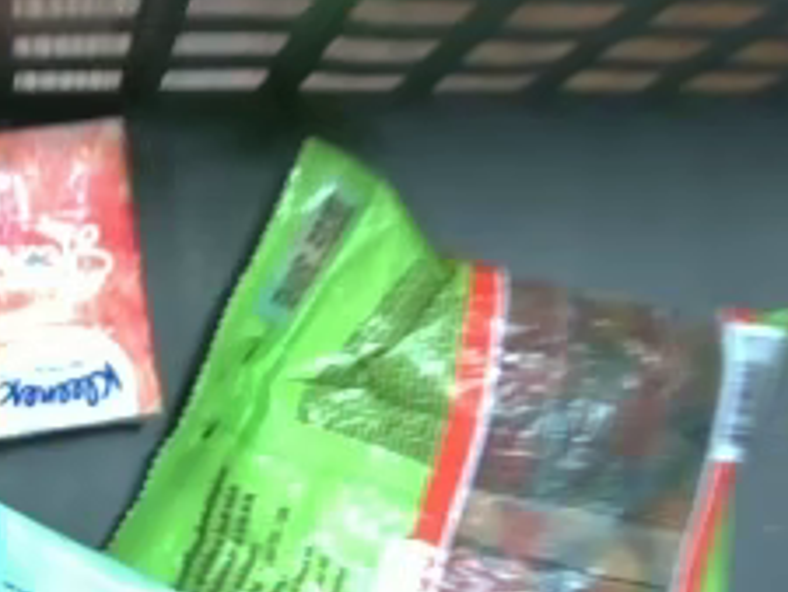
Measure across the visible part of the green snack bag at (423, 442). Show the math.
True size ≈ 15.3 cm
Opposite edges: (205, 361), (723, 555)
Size in the image = √((723 − 205)² + (555 − 361)²) = 553 px
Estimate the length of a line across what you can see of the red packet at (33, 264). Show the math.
True size ≈ 7.1 cm
Opposite edges: (17, 131), (53, 430)
Size in the image = √((53 − 17)² + (430 − 131)²) = 301 px
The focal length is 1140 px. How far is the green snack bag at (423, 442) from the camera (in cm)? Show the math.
Depth = focal length × true size ÷ size in the image = 1140 × 15.3 ÷ 553 = 31.5 cm
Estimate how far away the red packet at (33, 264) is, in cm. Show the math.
Depth = focal length × true size ÷ size in the image = 1140 × 7.1 ÷ 301 = 26.9 cm
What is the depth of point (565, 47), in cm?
26.8
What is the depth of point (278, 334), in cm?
29.4
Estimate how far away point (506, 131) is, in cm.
31.4
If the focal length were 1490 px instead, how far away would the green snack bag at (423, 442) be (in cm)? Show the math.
Depth = focal length × true size ÷ size in the image = 1490 × 15.3 ÷ 553 = 41.2 cm
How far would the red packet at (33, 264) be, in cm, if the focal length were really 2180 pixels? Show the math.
Depth = focal length × true size ÷ size in the image = 2180 × 7.1 ÷ 301 = 51.4 cm
